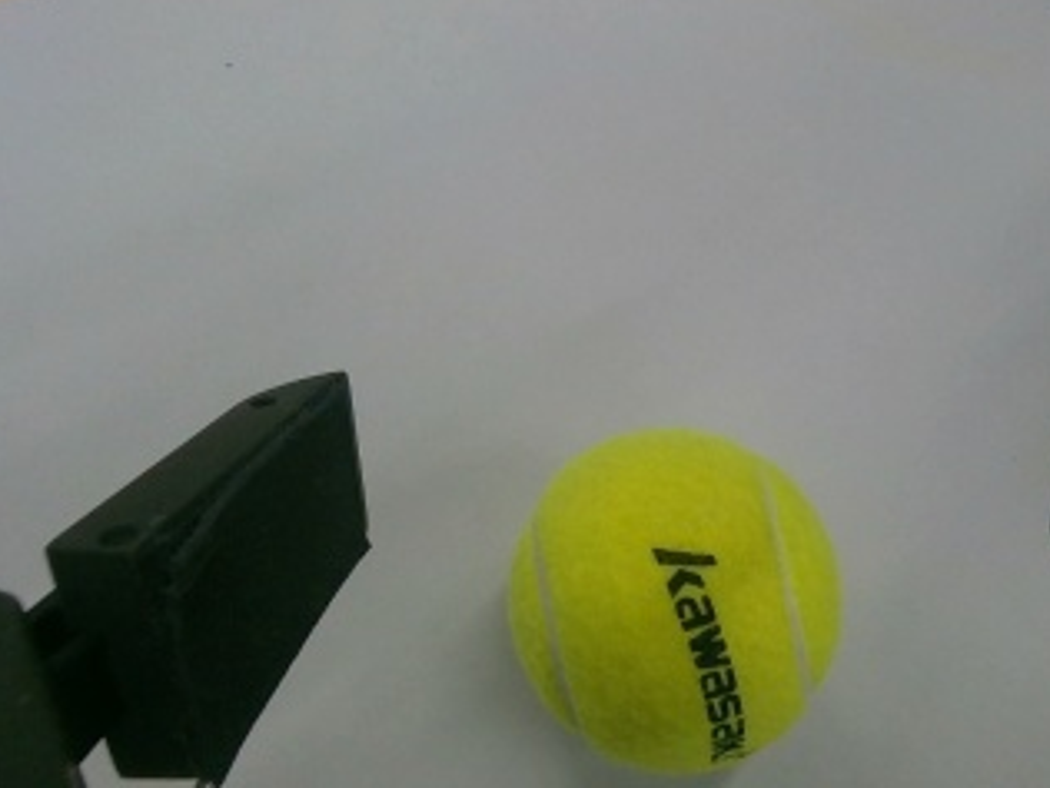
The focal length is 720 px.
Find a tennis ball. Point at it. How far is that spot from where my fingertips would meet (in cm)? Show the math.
Where the fingertips would meet: pixel (696, 402), depth ≈ 11.2 cm
Tennis ball: pixel (672, 580), depth ≈ 11.8 cm
Forward = object depth - fingertip depth = 11.8 - 11.2 = 0.6 cm
Right of the fingertips ≈ -0.3 cm
Down from the fingertips ≈ 2.9 cm
Total distance = sqrt(forward^2 + right^2 + down^2) = sqrt(0.6^2 + (-0.3)^2 + 2.9^2) = 3.0 cm
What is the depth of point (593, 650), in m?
0.12
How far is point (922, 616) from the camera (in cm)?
19.7
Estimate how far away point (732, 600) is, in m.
0.12
